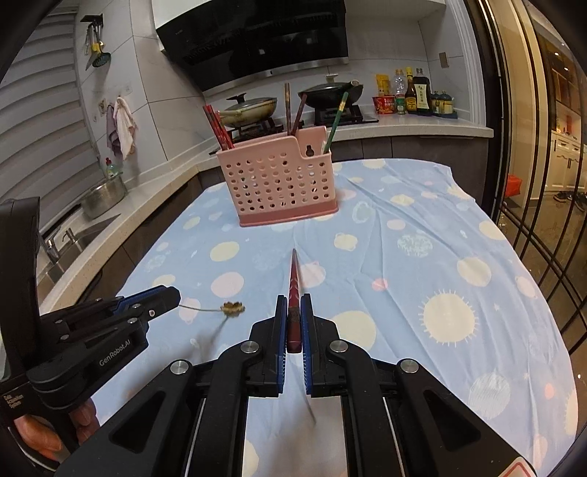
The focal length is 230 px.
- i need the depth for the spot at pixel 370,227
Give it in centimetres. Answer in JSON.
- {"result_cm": 33.5}
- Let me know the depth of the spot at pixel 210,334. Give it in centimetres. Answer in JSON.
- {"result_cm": 23.5}
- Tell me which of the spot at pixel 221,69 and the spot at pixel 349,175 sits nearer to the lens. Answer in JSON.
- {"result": "spot at pixel 349,175"}
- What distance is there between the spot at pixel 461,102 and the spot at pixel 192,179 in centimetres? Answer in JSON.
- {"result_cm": 135.2}
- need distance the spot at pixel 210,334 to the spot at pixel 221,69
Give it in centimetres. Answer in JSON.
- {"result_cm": 135.4}
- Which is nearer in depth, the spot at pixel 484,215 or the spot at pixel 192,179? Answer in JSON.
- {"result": "spot at pixel 484,215"}
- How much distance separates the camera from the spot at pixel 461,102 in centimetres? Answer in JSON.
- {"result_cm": 74.4}
